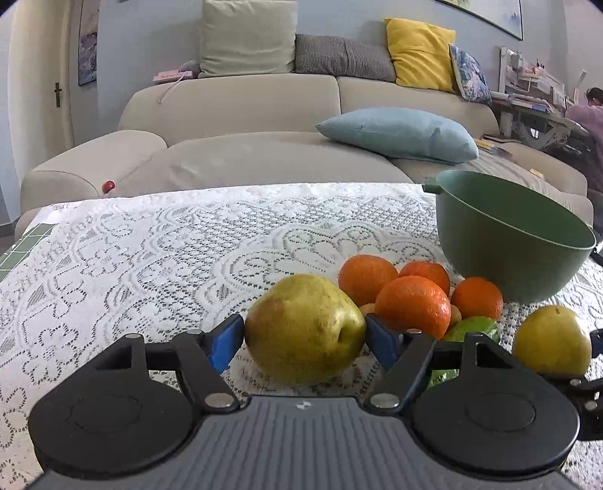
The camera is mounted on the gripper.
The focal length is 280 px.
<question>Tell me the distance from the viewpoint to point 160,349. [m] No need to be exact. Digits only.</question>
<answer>0.09</answer>
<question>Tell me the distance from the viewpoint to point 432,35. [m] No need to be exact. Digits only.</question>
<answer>1.02</answer>
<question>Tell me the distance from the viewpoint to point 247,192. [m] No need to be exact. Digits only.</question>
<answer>0.44</answer>
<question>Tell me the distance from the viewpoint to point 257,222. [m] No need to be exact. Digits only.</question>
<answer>0.35</answer>
